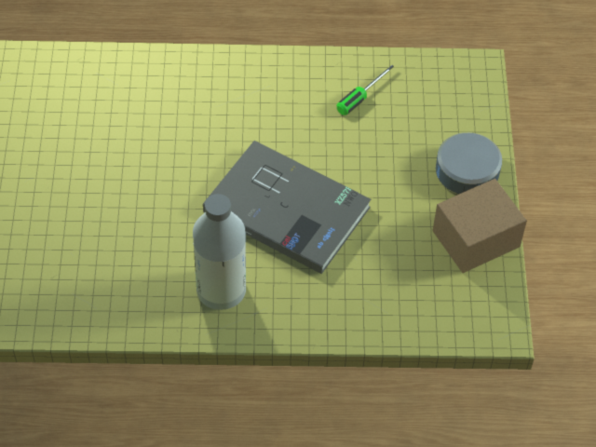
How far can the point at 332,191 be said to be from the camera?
1933 mm

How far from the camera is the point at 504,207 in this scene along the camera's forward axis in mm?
1871

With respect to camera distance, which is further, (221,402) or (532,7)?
(532,7)

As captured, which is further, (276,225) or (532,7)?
(532,7)

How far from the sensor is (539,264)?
2689mm

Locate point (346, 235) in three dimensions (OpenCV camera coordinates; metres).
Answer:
(0.063, 0.015, 1.909)

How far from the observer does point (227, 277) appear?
178.9cm

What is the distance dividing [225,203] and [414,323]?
29.9 centimetres

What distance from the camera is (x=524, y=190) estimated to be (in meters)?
2.78

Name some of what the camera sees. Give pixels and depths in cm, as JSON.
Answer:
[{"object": "screwdriver", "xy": [357, 96], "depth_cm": 202.1}, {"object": "can", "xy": [467, 162], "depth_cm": 194.3}]

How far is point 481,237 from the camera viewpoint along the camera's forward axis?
184.4 centimetres

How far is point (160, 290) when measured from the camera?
1.86 m

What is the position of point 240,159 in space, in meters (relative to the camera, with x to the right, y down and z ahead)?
(-0.075, -0.084, 1.959)

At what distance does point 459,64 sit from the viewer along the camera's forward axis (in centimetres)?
208.5

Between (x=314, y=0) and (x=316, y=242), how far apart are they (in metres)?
1.26

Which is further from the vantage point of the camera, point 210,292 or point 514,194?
point 514,194

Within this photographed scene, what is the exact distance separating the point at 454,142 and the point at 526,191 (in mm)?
851

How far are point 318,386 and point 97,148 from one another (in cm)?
73.3
